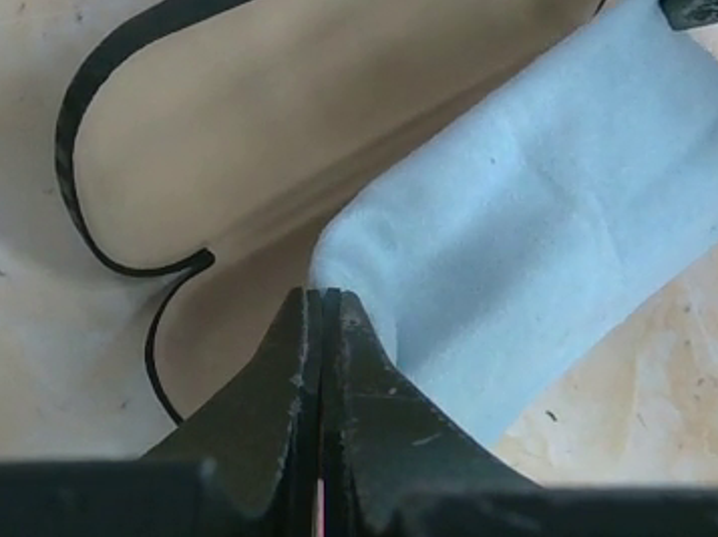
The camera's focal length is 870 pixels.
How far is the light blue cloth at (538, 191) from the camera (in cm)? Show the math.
True size ~ 5.2 cm
Edges: (469, 110), (636, 306)
Size in the image = sqrt((636 - 469)**2 + (306 - 110)**2) = 257 px
Distance from the camera = focal length * true size / size in the image = 870 * 5.2 / 257 = 17.6 cm
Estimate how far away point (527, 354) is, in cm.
16.3
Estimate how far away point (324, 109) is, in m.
0.194
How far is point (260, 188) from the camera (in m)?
0.192
